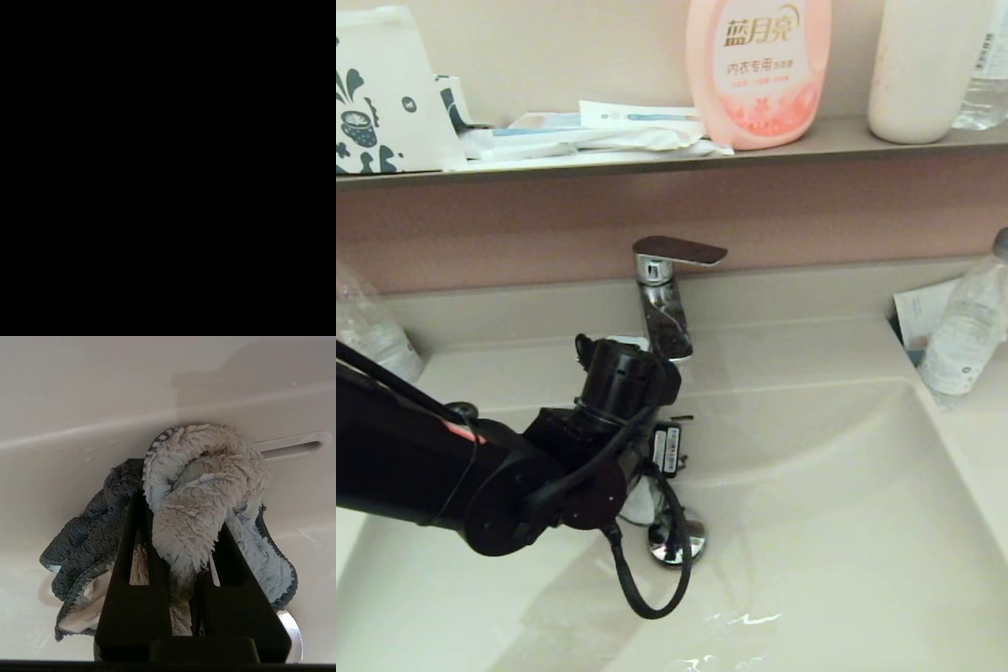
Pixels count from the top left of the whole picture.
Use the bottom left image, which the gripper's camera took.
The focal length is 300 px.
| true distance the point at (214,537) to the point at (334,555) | 15.0 centimetres |
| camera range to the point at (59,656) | 21.6 centimetres |
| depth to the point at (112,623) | 7.1 centimetres |
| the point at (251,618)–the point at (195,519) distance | 3.1 centimetres |
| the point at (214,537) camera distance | 9.3 centimetres |
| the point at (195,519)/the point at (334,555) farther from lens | the point at (334,555) |
